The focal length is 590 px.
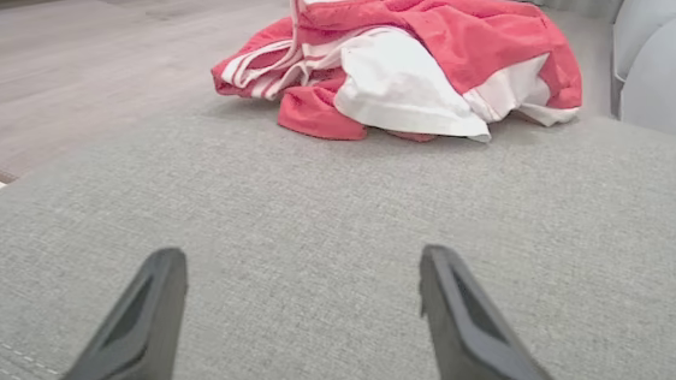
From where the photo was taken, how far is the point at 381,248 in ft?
0.916

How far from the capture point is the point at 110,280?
0.808 feet

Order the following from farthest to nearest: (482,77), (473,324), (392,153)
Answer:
(482,77)
(392,153)
(473,324)

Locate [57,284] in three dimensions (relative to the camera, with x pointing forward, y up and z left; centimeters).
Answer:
(24.4, -4.1, 12.1)

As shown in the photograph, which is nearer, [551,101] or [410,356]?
[410,356]

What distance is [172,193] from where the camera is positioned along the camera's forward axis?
0.994ft

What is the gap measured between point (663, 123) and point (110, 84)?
116.0 centimetres

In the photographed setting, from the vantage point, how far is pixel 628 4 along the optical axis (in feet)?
7.846

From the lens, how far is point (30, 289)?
0.243 m

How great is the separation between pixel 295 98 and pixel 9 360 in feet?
0.786

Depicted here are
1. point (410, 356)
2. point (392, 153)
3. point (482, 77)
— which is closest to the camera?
point (410, 356)

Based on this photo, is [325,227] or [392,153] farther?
[392,153]

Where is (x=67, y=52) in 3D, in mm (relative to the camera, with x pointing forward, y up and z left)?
(1542, 370, 721)

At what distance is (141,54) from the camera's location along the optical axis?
1.626 meters

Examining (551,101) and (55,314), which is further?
(551,101)

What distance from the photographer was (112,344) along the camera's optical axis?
3.11 inches

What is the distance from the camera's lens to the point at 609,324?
253 millimetres

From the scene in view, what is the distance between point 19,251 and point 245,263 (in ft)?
0.346

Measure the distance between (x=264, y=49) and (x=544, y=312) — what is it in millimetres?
268

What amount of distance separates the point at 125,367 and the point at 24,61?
1.602m

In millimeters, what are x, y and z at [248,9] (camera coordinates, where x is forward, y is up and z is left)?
(2290, 700, 347)

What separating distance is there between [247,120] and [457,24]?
0.531 feet

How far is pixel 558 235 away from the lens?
305 mm
